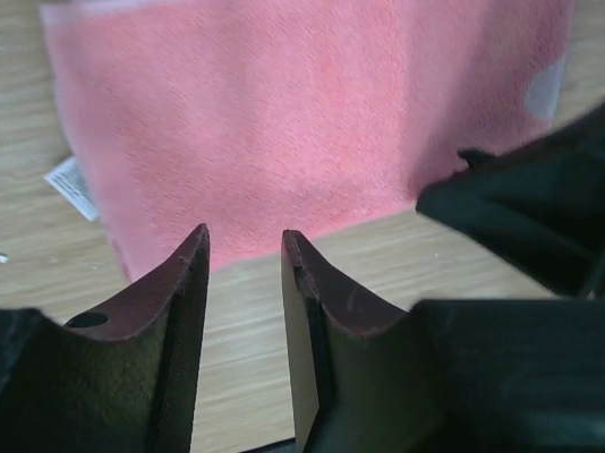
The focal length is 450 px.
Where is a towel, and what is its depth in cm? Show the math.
Location: (314, 102)
Opposite edges: (70, 145), (565, 50)
Apparent span = √((565 − 70)² + (145 − 50)²) = 504 px
Real span ≈ 25.3 cm
Depth = focal length × real span ÷ apparent span = 450 × 25.3 ÷ 504 = 22.6 cm
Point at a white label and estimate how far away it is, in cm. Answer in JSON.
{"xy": [71, 189], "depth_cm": 21.6}
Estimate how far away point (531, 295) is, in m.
0.324
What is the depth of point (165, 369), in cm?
6.7
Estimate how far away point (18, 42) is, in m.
0.184
